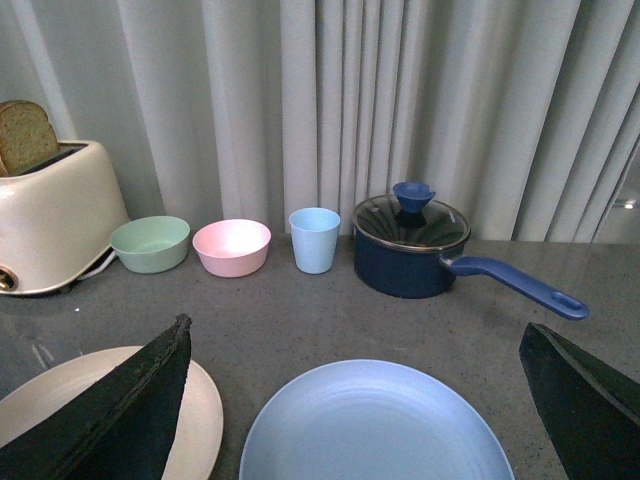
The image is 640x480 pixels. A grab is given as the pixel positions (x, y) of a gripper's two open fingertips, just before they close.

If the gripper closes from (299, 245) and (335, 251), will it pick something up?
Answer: No

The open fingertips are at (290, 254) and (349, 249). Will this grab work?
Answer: No

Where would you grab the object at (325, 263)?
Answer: [[289, 248], [342, 242]]

